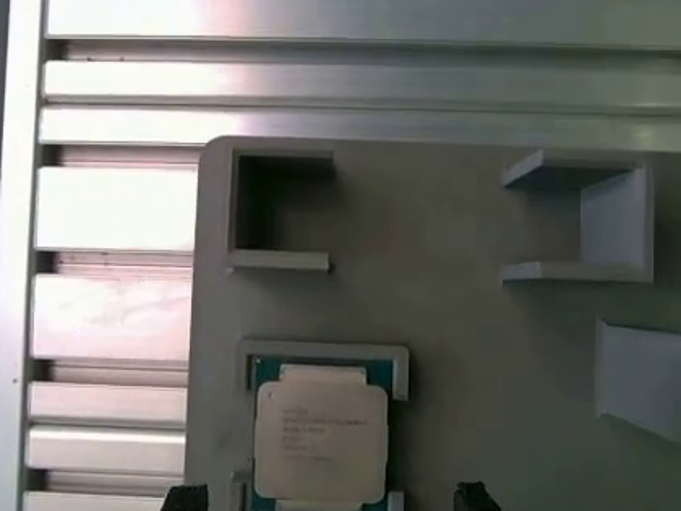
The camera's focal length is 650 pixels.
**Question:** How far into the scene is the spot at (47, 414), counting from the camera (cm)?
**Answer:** 22.9 centimetres.

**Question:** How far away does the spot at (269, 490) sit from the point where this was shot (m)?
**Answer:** 0.209 metres.

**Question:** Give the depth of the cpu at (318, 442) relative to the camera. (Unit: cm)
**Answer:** 21.0 centimetres.

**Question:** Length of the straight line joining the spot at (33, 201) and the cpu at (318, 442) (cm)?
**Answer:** 13.6 centimetres.

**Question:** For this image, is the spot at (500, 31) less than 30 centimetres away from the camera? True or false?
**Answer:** True.

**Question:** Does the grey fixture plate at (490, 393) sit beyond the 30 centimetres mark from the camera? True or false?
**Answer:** False.

